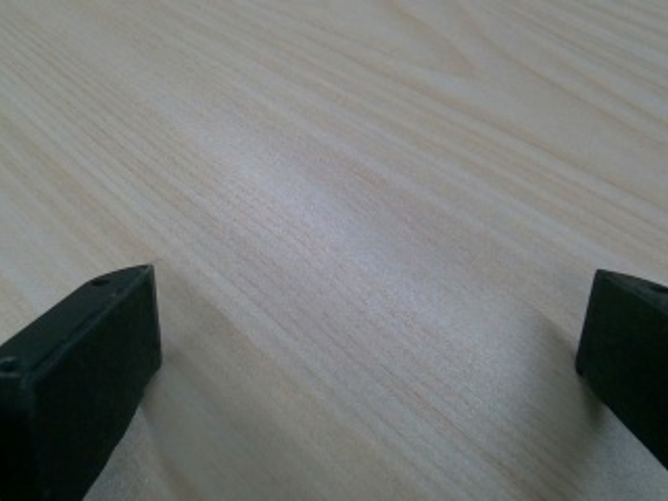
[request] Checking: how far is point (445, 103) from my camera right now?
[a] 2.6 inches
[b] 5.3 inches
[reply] [b] 5.3 inches
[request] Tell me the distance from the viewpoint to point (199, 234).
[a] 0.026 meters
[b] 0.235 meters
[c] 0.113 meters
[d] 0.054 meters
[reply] [c] 0.113 meters
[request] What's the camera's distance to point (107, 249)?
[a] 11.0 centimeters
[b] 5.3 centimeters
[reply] [a] 11.0 centimeters
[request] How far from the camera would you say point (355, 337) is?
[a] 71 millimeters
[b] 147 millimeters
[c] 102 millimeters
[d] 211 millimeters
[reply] [c] 102 millimeters
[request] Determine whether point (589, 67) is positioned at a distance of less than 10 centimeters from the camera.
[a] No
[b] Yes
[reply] [a] No
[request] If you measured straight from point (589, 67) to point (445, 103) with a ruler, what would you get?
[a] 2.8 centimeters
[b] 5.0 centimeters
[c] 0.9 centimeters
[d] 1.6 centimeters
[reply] [b] 5.0 centimeters
